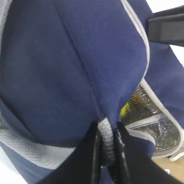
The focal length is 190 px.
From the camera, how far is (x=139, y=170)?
6.9 cm

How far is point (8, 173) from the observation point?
0.298m

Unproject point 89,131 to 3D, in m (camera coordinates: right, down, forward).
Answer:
(-0.001, 0.021, 0.103)

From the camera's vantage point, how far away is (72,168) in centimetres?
7.1

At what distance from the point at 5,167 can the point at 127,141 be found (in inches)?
10.54

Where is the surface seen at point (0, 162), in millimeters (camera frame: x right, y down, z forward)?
(-135, 104, 296)

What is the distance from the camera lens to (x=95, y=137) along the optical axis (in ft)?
0.309

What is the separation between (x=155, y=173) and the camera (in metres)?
0.066

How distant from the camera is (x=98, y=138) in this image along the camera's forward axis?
0.096 metres

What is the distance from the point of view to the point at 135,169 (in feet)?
0.228

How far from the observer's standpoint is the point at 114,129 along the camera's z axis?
103mm

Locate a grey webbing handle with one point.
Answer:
(3, 126)

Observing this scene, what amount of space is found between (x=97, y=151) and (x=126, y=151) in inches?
0.51

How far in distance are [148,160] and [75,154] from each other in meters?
0.031
